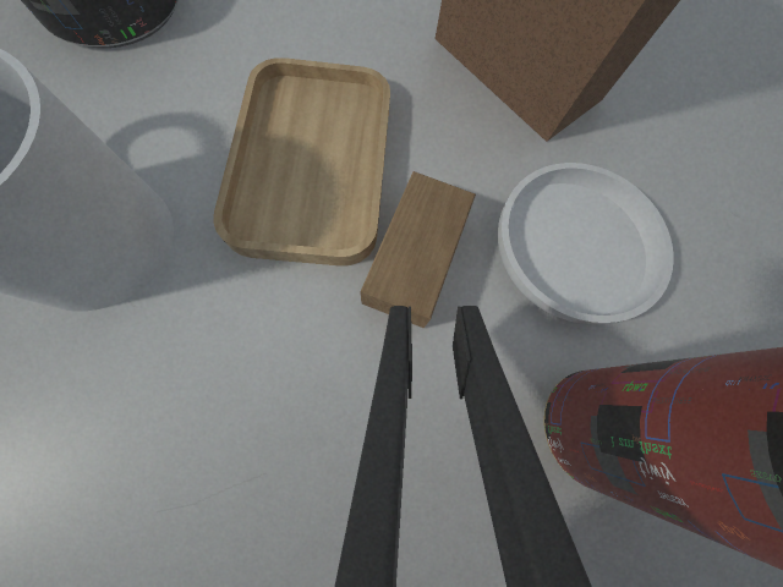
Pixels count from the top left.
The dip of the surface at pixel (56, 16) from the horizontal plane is 90 deg.
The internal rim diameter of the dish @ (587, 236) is 83 mm.
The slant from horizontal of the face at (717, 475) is 90 deg.
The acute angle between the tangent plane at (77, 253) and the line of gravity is 1 deg.
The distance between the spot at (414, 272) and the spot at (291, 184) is 87 mm.
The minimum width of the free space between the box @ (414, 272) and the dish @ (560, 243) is 17 mm.
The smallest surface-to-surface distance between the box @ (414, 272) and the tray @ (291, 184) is 6 mm.
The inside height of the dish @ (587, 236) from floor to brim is 11 mm.
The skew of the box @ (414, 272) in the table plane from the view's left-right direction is 69 deg.
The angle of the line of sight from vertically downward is 17 deg.
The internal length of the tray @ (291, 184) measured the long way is 114 mm.
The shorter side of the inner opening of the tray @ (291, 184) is 74 mm.
